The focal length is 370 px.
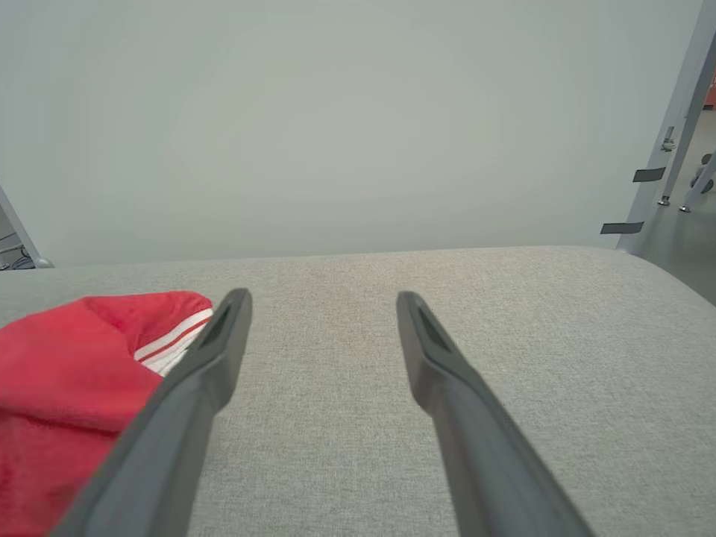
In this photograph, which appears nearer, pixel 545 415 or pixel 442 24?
pixel 545 415

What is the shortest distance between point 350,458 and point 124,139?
638 millimetres

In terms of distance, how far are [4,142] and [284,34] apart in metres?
0.567

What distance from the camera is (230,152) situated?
1.974 feet

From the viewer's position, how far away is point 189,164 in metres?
0.614

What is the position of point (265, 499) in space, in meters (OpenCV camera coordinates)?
(-0.055, 0.139, 0.213)

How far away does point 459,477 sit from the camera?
0.224 feet

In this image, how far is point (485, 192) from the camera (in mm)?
641

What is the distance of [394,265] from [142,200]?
515 millimetres

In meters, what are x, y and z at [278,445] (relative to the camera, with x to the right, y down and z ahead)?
(-0.053, 0.119, 0.240)

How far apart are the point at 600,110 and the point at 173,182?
698 millimetres

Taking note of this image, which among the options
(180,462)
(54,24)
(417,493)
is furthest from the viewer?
(54,24)

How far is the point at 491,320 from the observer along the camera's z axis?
1.150ft

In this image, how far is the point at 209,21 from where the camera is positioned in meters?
0.495

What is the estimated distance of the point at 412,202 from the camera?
2.131 ft

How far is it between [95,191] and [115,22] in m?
0.304

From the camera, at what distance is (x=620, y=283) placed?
1.348 ft

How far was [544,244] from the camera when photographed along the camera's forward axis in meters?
0.694

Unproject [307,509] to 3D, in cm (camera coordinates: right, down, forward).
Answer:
(-2.9, 14.1, 21.0)

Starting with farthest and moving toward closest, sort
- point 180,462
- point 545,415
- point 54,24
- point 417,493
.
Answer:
point 54,24 → point 545,415 → point 417,493 → point 180,462

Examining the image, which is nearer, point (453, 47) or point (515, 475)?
point (515, 475)

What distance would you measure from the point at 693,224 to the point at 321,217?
162.2 cm
